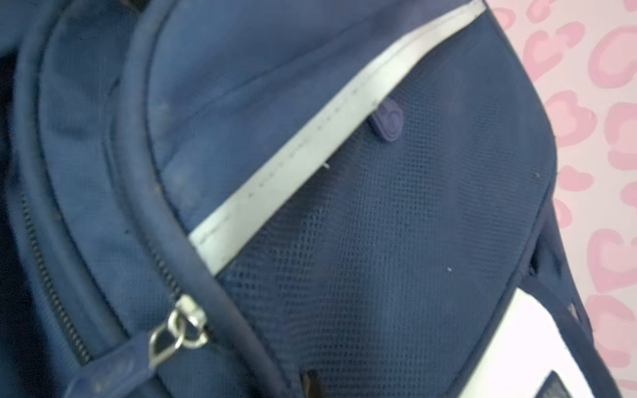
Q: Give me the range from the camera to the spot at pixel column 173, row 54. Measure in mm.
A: 70 millimeters
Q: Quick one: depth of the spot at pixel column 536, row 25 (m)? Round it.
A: 0.49 meters
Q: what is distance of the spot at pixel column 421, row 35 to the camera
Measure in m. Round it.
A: 0.13 meters
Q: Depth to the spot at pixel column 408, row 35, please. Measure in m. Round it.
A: 0.12 meters
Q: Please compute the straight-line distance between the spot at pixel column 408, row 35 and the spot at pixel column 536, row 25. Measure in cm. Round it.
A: 51 centimeters
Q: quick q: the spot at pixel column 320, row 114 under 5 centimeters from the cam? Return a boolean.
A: false
